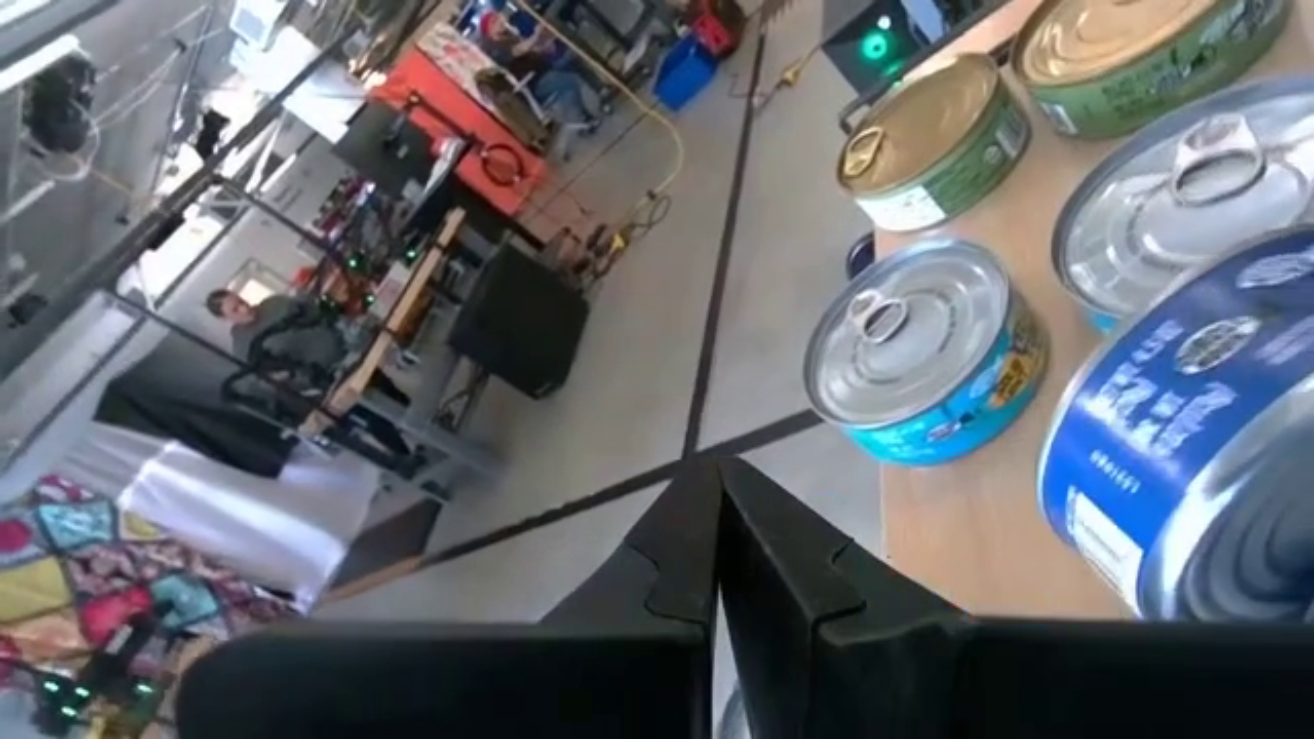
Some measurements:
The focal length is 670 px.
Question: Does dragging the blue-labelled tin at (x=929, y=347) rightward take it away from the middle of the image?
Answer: Yes

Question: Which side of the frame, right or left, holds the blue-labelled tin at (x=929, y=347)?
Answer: Right

